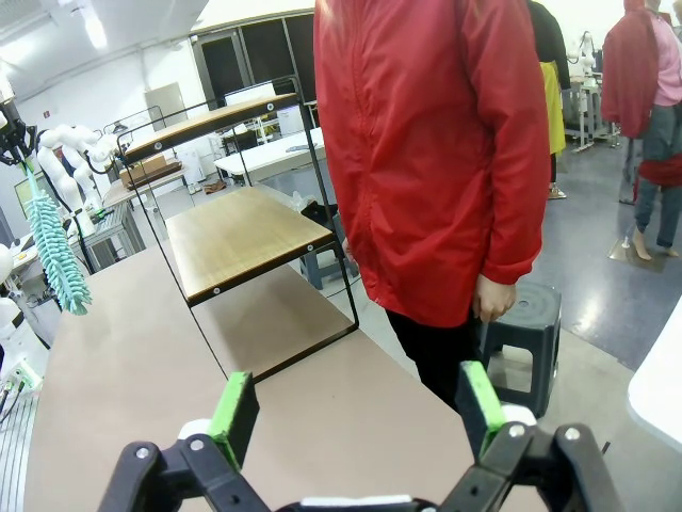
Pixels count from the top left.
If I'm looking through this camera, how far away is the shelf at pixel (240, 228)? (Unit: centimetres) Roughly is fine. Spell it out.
Fifty-nine centimetres

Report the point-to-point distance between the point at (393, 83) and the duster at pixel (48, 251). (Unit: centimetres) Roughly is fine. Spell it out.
Seventy-two centimetres

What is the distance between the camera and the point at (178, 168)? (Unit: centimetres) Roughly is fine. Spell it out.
Two hundred twenty-three centimetres

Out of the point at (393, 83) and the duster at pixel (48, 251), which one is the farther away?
The duster at pixel (48, 251)

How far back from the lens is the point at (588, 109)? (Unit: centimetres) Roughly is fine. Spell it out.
Three hundred twenty-nine centimetres

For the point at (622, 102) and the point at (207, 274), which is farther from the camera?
The point at (622, 102)

